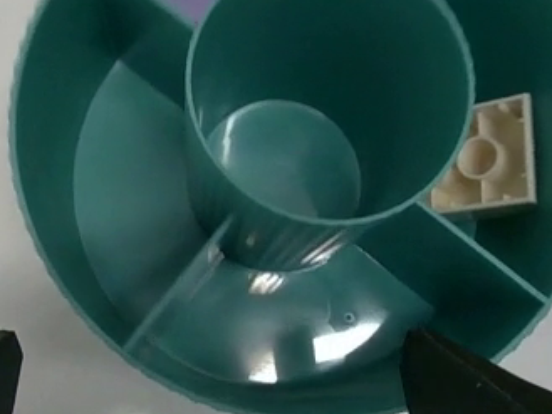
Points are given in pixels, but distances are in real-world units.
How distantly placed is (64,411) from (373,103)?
0.153m

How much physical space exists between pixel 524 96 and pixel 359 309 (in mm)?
84

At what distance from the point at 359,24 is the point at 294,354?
10.7cm

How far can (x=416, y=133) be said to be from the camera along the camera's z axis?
18.1cm

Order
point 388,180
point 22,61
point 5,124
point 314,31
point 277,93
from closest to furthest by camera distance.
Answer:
point 22,61 < point 314,31 < point 388,180 < point 277,93 < point 5,124

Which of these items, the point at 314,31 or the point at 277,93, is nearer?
the point at 314,31

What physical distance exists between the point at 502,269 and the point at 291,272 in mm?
76

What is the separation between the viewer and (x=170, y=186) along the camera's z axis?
0.739 feet

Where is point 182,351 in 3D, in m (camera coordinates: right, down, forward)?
(-0.031, 0.048, 0.216)

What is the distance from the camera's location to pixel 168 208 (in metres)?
0.225

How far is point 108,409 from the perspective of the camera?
234 millimetres

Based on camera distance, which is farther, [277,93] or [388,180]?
[277,93]

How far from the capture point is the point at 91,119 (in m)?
0.222

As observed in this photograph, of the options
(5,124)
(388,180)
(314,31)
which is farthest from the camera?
(5,124)

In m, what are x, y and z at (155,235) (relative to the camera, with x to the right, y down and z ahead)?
(-0.041, 0.010, 0.222)

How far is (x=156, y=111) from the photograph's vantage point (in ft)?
0.753

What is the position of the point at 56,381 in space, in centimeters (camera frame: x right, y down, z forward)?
(-8.1, 6.4, 23.4)

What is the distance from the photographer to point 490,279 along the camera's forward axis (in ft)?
0.569

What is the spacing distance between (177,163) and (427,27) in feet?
0.330

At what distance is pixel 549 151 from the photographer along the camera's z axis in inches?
7.57

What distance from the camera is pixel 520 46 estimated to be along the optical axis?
0.644 ft

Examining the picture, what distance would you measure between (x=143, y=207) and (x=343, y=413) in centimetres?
10.0

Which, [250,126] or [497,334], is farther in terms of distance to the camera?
[250,126]
